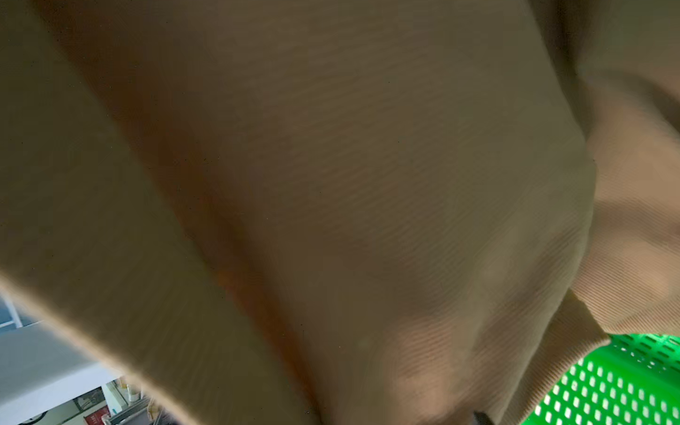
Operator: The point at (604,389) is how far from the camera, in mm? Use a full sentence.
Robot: The z-distance from the camera to the point at (604,389) is 196 mm.
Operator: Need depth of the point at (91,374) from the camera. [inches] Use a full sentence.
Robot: In camera coordinates, the point at (91,374) has a depth of 10.4 in.
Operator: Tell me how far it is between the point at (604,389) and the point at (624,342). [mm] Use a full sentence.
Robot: The straight-line distance between the point at (604,389) and the point at (624,342) is 39 mm.
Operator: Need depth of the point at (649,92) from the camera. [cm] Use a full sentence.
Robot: The range from the camera to the point at (649,92) is 12.4 cm.
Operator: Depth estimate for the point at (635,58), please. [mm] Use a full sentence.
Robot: Along the camera's viewing axis, the point at (635,58) is 121 mm out.
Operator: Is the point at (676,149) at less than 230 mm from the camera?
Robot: Yep.
